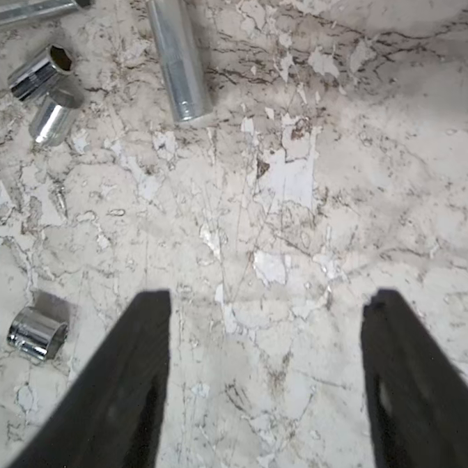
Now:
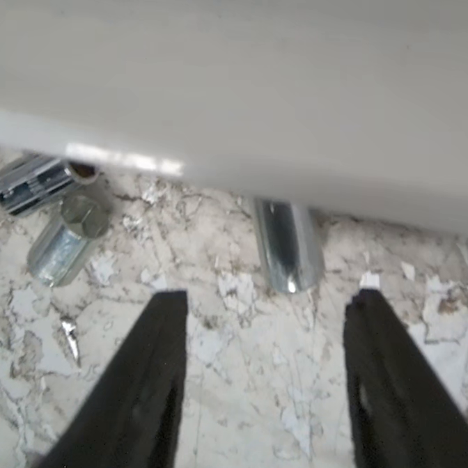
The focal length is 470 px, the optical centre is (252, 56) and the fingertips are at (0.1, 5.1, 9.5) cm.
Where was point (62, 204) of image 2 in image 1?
[50, 90]
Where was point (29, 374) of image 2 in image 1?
[33, 229]
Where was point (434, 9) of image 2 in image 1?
out of view
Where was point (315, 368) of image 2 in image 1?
[219, 192]
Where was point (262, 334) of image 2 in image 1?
[183, 173]
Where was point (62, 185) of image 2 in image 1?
[50, 75]
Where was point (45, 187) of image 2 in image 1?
[40, 78]
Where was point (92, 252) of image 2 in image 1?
[73, 127]
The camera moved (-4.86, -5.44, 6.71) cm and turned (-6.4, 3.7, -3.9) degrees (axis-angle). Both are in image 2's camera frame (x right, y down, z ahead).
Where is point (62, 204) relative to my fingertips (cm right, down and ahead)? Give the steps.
Match in image 1: (50, 90)
Lens distortion: small
With the camera's turn undone = (50, 90) rotated by (6.4, -3.7, 3.9) degrees = (13, 22)
Parallax in y = 22 - 204 = -182 px
Pixels from centre = 22 - 56 = -34 px
Depth = (focal length · move down - pixels from centre · move ahead) / parallax = (470 · (-5.44) - (-34) · 6.71) / (-182) = (-2556.8 - (-228.14)) / (-182) = -2328.66 / (-182) = 12.8 cm
Right of the camera ≈ -5.2 cm
Down from the camera ≈ 3.8 cm
From the fingertips = (right, down, depth) - fingertips = (-5.2, 3.8, 12.8) - (0.1, 5.1, 9.5) = (-5.3, -1.3, 3.3) cm
Between the fingers? no
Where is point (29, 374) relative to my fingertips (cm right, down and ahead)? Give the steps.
Match in image 1: (33, 229)
Lens distortion: small
With the camera's turn undone = (33, 229) rotated by (6.4, -3.7, 3.9) degrees = (-7, 160)
Parallax in y = 160 - 374 = -214 px
Pixels from centre = 160 - 56 = 104 px
Depth = (focal length · move down - pixels from centre · move ahead) / parallax = (470 · (-5.44) - 104 · 6.71) / (-214) = (-2556.8 - 697.84) / (-214) = -3254.64 / (-214) = 15.2 cm
Right of the camera ≈ -7.2 cm
Down from the camera ≈ 9.6 cm
From the fingertips = (right, down, depth) - fingertips = (-7.2, 9.6, 15.2) - (0.1, 5.1, 9.5) = (-7.3, 4.5, 5.7) cm
Between the fingers? no
